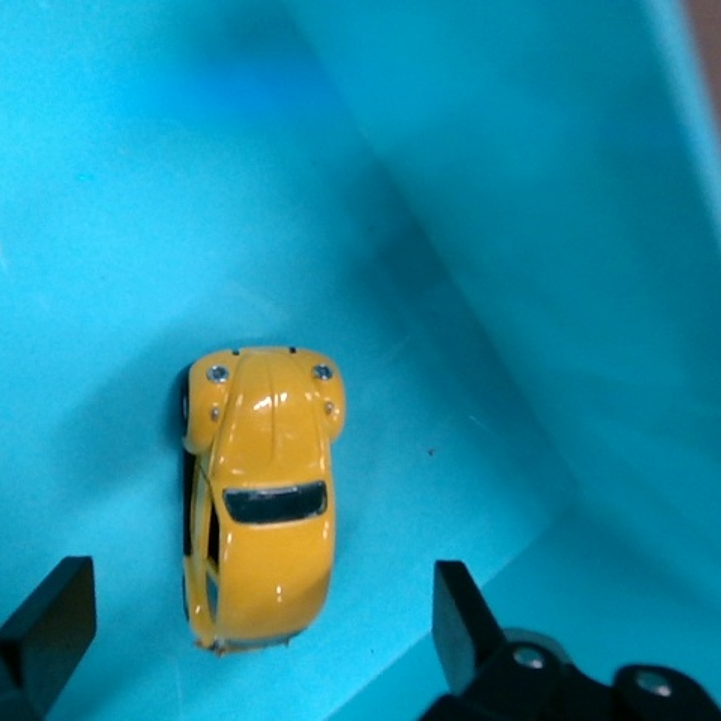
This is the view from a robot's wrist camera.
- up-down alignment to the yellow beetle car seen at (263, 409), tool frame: 4 cm up
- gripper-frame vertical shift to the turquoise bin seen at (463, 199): 11 cm up
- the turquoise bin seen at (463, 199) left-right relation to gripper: right
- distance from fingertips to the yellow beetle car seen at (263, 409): 5 cm
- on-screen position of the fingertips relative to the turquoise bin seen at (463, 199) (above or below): below
